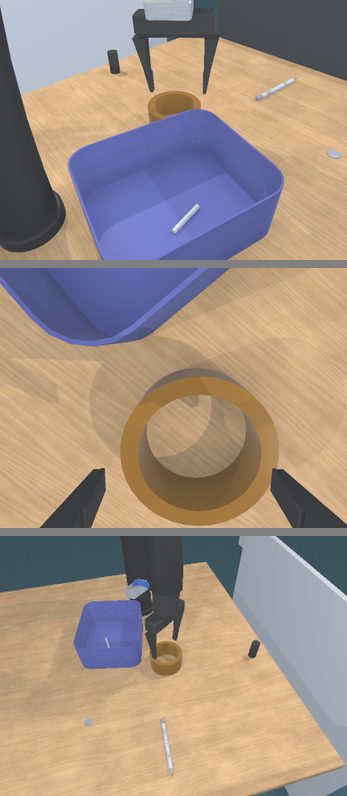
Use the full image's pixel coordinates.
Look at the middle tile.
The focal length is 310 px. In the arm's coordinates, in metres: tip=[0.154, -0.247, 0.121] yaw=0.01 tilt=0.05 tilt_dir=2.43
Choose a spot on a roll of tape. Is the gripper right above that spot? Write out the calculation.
Roll of tape: at (206, 491)
Spot straight below the gripper: (187, 435)
Offset right in the picture ≈ 0.014 m
Offset up in the picture ≈ -0.034 m
Picture right, in the arm's axes = (cos(yaw), sin(yaw)) = (cos(0.01), sin(0.01)) = (1.000, 0.010)
Picture up, in the arm's axes = (-sin(yaw), cos(yaw)) = (-0.010, 1.000)
Move = offset right × picture right + offset up × picture up = 0.014 × (1.000, 0.010) + (-0.034) × (-0.010, 1.000) = (0.014, -0.034) m
Goal = tip + move = (0.154, -0.247) + (0.014, -0.034) = (0.168, -0.281) m
Length of the move = √(0.014² + (-0.034)²) = 0.037 m
Lined up (within 0.02 m)? 0.037 ≥ 0.02, so no
